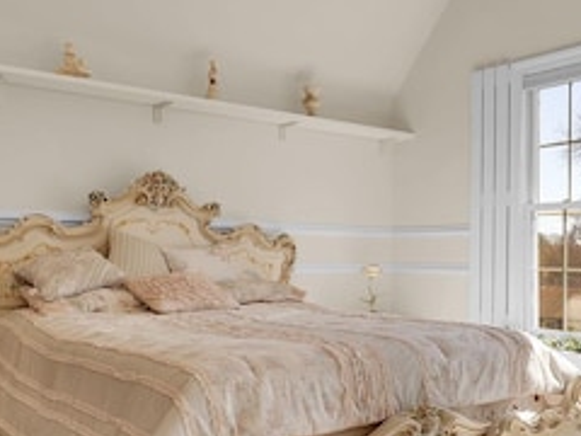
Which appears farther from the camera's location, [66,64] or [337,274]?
[337,274]

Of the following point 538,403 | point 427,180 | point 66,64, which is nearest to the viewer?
point 538,403

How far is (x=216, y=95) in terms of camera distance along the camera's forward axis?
17.4 feet

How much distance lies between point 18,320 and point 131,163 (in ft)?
4.77

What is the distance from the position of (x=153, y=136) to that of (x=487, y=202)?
7.79 ft

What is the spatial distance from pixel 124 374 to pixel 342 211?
3.57 meters

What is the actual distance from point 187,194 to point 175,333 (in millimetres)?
2160

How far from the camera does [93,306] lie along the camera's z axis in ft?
13.4

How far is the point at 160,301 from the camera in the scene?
4067 millimetres

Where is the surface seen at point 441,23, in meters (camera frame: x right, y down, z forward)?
(1.22, -1.54, 5.76)

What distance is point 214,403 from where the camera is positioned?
221cm

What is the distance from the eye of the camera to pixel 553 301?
4.86 metres

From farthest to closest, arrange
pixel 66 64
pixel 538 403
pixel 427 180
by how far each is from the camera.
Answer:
1. pixel 427 180
2. pixel 66 64
3. pixel 538 403

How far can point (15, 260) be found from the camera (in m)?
4.42

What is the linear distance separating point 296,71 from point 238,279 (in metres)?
1.91

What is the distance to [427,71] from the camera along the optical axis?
5855 millimetres

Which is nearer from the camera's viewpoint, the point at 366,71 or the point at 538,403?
the point at 538,403

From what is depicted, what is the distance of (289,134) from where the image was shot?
18.8 feet

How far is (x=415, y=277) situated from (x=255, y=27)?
226 cm

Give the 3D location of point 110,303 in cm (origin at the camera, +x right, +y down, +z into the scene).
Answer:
(-95, 47, 413)

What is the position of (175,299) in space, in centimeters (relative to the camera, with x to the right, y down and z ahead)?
(-60, 45, 409)

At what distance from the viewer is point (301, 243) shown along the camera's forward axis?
18.8 ft

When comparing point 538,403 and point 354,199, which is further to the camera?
point 354,199
